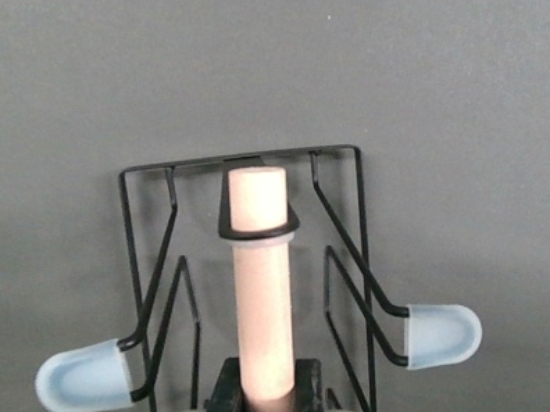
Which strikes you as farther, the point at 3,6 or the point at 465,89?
the point at 465,89

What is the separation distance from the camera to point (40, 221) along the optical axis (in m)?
0.313

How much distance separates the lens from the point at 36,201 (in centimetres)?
31.1

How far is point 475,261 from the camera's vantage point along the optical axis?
1.108 feet

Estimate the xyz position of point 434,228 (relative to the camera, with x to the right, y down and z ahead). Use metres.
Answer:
(0.100, 0.014, 0.332)

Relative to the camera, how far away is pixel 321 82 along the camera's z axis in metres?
0.312

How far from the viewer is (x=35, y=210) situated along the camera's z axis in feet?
1.023

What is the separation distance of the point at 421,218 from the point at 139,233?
0.170 meters

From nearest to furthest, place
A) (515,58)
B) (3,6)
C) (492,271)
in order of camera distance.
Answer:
(3,6), (515,58), (492,271)

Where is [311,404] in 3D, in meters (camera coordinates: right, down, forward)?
(0.009, 0.049, 0.132)

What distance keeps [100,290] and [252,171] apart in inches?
8.82

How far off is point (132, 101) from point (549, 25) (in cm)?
25.1

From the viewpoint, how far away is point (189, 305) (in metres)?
0.326

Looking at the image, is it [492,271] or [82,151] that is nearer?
[82,151]

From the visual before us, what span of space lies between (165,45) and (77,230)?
0.117 m

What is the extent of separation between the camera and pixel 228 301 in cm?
32.6

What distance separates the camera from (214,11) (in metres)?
0.301

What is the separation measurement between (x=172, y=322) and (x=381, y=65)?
0.196 meters

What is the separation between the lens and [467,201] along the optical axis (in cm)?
33.1

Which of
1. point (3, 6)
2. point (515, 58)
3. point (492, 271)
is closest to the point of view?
point (3, 6)

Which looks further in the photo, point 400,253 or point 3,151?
point 400,253

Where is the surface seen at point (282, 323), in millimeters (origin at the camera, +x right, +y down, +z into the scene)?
(2, 30, 135)

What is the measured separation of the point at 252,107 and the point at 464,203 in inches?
5.67
